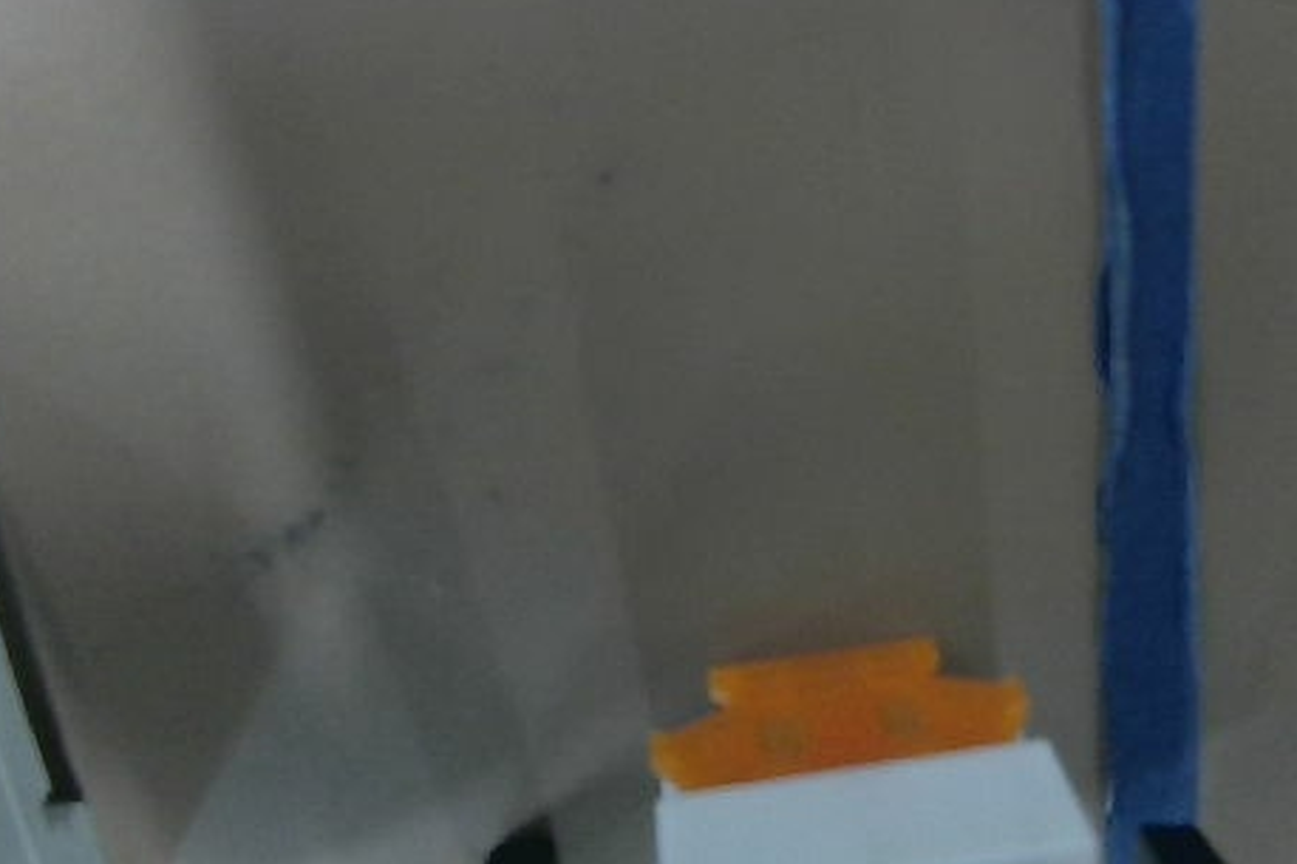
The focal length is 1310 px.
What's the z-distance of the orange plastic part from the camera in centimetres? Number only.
12.9

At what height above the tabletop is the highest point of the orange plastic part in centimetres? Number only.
1.6

